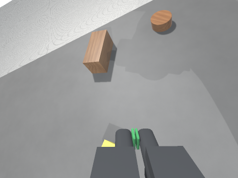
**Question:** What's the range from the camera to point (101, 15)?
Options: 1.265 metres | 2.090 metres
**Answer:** 2.090 metres

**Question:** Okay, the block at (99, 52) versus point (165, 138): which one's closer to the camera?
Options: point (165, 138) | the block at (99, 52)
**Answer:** point (165, 138)

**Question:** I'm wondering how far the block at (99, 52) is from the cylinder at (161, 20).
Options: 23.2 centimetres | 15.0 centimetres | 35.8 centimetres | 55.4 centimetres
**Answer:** 15.0 centimetres

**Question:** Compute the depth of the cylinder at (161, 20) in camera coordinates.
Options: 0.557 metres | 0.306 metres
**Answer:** 0.306 metres

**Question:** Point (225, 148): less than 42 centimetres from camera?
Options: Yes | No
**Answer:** Yes

